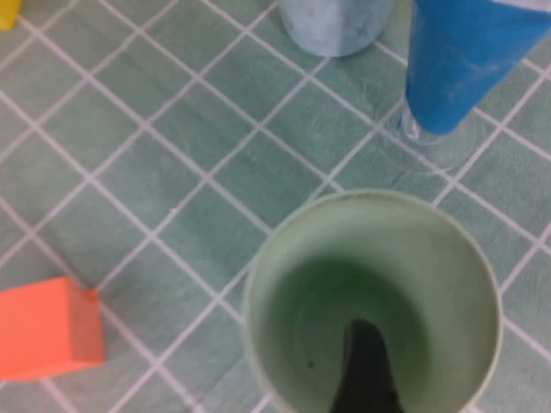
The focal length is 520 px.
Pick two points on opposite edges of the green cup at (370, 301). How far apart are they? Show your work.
Real span ≈ 8.1 cm
Endpoints: (244, 301), (500, 301)
Span in pixels = 500 − 244 = 256 px
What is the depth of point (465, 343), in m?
0.176
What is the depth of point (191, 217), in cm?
27.5
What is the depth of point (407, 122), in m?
0.270
